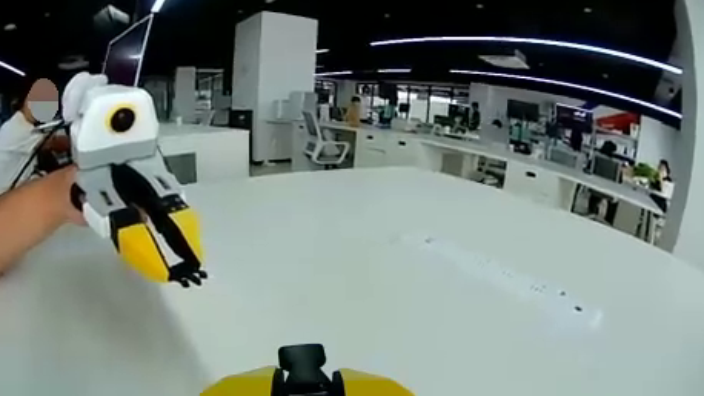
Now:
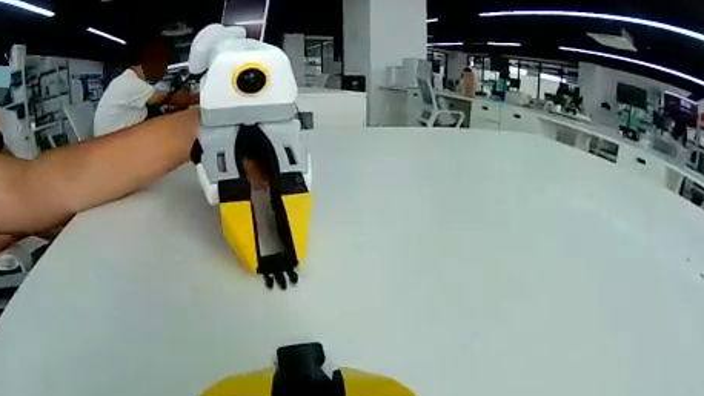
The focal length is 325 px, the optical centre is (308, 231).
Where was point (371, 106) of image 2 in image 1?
[256, 142]
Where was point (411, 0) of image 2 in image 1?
[302, 32]
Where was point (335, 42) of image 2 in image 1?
[225, 75]
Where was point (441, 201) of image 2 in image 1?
[282, 271]
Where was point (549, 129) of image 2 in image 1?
[435, 155]
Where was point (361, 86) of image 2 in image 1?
[248, 121]
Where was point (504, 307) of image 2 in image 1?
hidden
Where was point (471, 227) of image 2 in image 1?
[305, 301]
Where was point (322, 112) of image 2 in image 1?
[205, 151]
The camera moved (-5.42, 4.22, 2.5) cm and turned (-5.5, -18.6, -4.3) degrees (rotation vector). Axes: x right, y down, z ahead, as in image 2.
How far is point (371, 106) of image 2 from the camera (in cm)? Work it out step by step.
Same point in image 1: (256, 142)
Lens distortion: too large to triangulate
Estimated depth ≈ 460.2 cm
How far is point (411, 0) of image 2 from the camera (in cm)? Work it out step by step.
Same point in image 1: (302, 32)
Lens distortion: too large to triangulate
Estimated depth ≈ 395.8 cm
